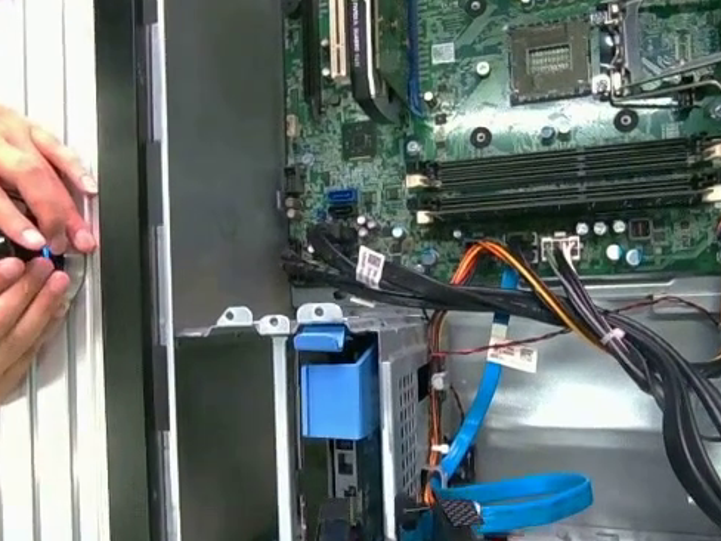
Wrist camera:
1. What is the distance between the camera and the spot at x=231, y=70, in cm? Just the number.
30.2
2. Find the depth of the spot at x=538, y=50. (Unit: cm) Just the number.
32.6
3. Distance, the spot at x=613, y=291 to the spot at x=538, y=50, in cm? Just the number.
13.7
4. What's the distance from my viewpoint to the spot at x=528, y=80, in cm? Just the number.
32.8
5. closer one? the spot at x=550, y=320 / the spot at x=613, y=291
spot at x=550, y=320
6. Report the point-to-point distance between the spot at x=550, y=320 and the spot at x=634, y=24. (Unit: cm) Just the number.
16.2
